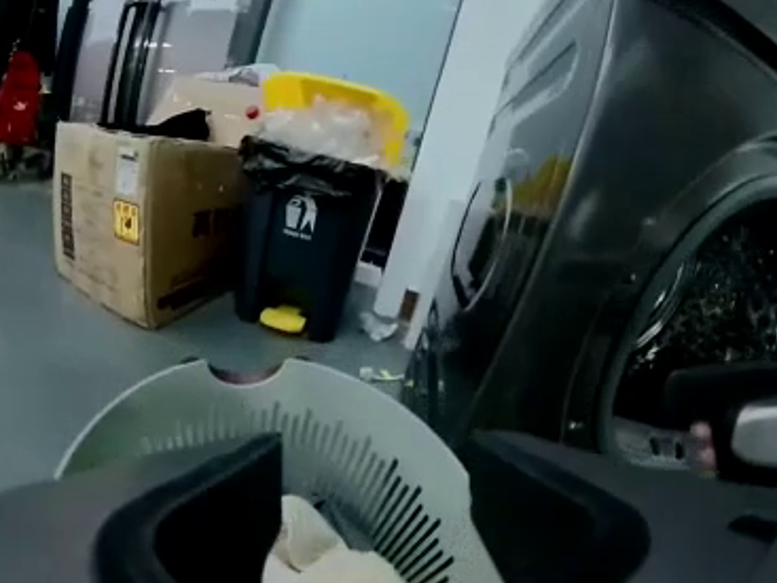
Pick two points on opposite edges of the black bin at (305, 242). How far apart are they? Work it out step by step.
Physical size ≈ 31.8 cm
Edge pixels: (244, 229), (357, 258)
Size in the image = √((357 − 244)² + (258 − 229)²) = 117 px
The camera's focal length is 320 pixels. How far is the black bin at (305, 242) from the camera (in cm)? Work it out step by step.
Depth = focal length × physical size ÷ size in the image = 320 × 31.8 ÷ 117 = 87.0 cm
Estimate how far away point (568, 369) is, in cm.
24.8
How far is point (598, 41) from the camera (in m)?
0.19
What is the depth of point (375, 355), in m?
0.96
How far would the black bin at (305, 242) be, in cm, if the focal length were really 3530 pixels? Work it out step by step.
Depth = focal length × physical size ÷ size in the image = 3530 × 31.8 ÷ 117 = 959.4 cm
